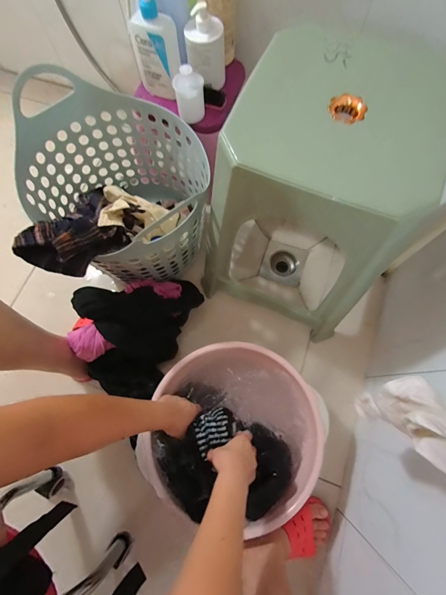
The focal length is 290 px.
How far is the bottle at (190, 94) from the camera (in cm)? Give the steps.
Edge pixels: (184, 64), (196, 123)
Physical span ≈ 13.2 cm
Span in pixels = √((196 - 184)² + (123 - 64)²) = 60 px
Depth = focal length · physical span / span in pixels = 290 · 13.2 / 60 = 63.8 cm
